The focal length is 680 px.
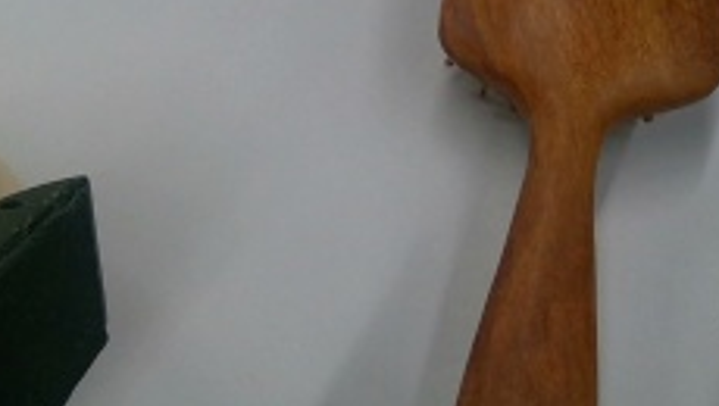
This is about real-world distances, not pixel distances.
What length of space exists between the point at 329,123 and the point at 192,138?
45mm

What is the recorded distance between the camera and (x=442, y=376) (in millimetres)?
171

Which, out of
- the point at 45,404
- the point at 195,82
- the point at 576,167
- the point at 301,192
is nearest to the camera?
the point at 45,404

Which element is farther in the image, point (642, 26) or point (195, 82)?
point (195, 82)

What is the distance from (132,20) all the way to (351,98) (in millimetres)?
93

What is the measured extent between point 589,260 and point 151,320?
0.374 ft

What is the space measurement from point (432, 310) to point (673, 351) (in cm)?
6.2

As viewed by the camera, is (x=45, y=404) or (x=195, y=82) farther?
(x=195, y=82)

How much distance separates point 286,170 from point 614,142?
0.337ft

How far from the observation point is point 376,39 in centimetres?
24.1

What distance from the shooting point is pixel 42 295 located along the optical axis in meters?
0.08

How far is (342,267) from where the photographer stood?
0.19m

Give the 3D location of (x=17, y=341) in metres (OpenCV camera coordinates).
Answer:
(-0.037, 0.015, 0.073)

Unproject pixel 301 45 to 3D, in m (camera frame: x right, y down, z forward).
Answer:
(-0.021, -0.056, 0.240)

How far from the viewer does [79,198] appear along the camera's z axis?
86mm

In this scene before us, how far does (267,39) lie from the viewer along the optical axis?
0.798 ft

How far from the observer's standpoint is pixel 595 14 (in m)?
0.19

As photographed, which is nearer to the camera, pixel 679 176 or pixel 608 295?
pixel 608 295

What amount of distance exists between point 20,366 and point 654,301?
0.16 metres

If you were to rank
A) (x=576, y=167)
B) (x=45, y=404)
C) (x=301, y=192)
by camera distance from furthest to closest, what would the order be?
(x=301, y=192)
(x=576, y=167)
(x=45, y=404)

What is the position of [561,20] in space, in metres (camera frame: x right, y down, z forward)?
(0.057, -0.052, 0.191)

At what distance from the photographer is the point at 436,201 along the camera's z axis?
20.1cm

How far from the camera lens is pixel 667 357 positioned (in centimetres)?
17.3
